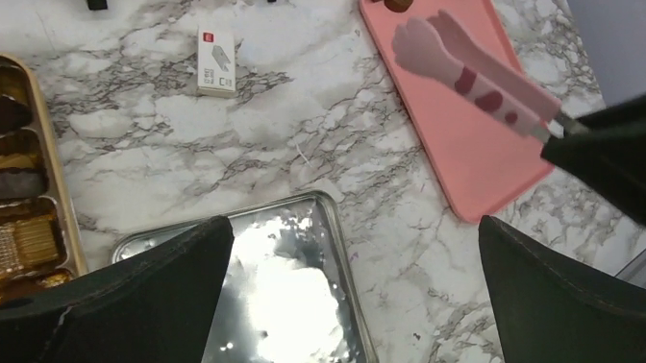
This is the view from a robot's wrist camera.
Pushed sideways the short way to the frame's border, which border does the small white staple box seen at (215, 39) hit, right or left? left
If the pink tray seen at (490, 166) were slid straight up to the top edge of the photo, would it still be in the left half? no
